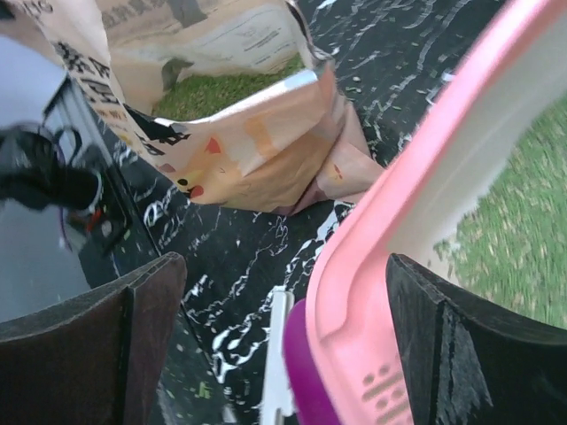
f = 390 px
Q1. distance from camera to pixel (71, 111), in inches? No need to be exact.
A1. Somewhere near 28 inches.

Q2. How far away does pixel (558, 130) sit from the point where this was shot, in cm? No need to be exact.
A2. About 24 centimetres.

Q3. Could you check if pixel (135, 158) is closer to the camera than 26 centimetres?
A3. Nope.

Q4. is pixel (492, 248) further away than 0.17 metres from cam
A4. Yep.

